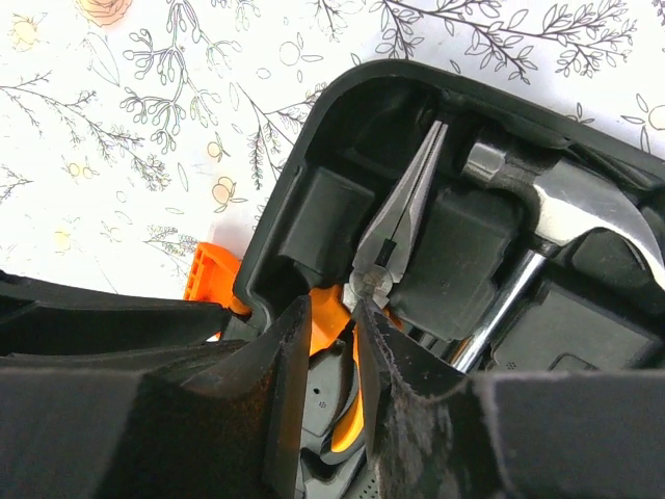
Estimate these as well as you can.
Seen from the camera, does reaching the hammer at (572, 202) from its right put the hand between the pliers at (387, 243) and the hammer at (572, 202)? No
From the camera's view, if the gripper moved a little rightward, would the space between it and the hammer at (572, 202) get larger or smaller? Smaller
